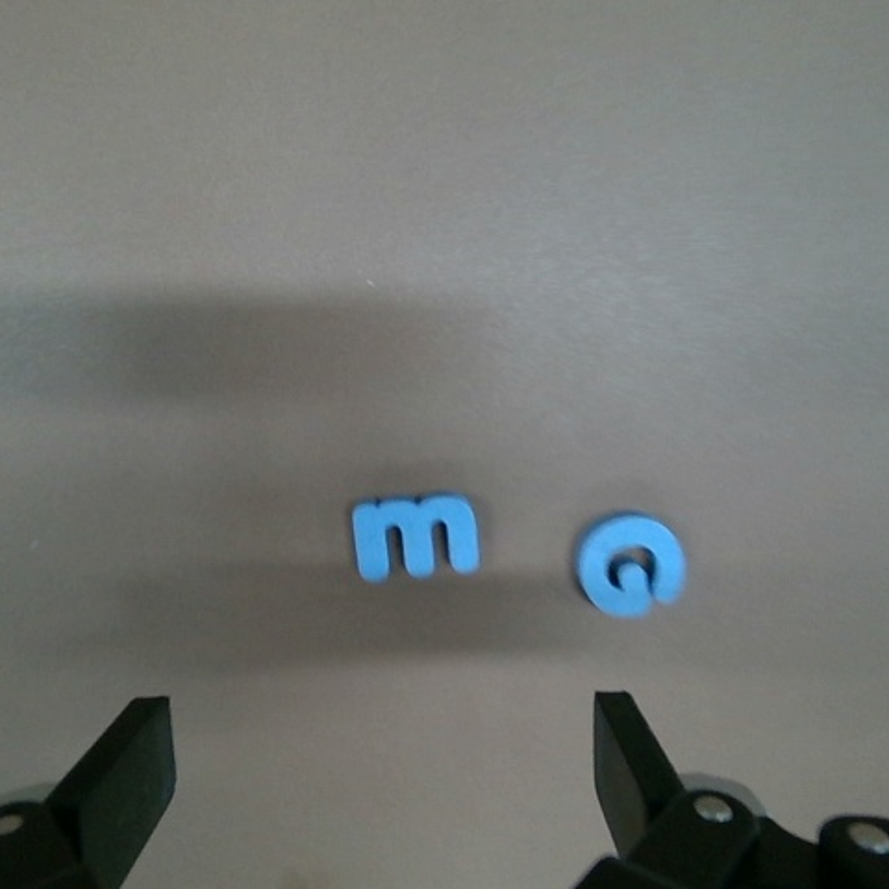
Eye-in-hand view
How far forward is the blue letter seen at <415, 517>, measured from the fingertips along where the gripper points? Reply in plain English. That'd be 5.4 cm.
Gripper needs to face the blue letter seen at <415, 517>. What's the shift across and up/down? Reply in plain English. Roughly 0.7 cm to the right and 3.3 cm up.
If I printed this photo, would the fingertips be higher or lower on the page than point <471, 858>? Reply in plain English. The fingertips are higher in the photo.
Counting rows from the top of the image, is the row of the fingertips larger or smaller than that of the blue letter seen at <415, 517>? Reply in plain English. The row number is larger for the fingertips.
